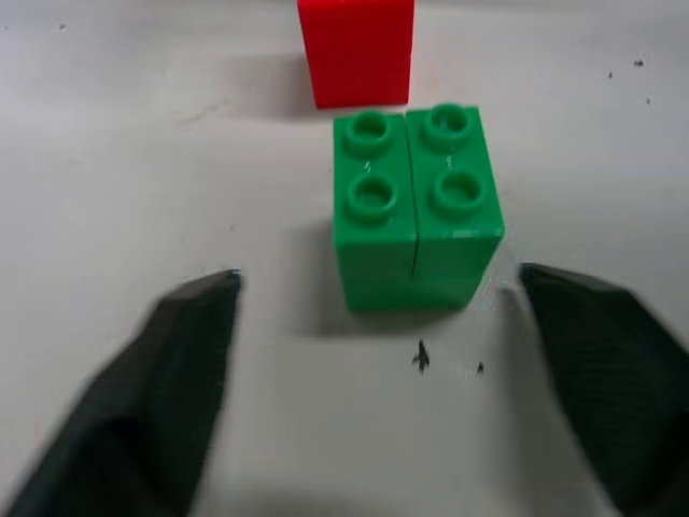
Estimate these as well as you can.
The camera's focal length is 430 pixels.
Tell me how far it is between the green cube at (415,204) and the red cube at (355,49). No need to be exact. -> around 62 mm
How far does the red cube at (355,49) lie from the point of view of this shot? No need to be exact. -> around 122 mm
Work out which of the green cube at (415,204) and the spot at pixel (642,349) is closer to the camera. -> the spot at pixel (642,349)
what depth is the spot at pixel (561,304) at
No need to be exact. -> around 88 mm
For this image, determine the depth of the spot at pixel (564,310). No need to be exact. -> around 86 mm
What is the distance between the camera and the spot at pixel (285,121)? No need to be exact. -> around 145 mm
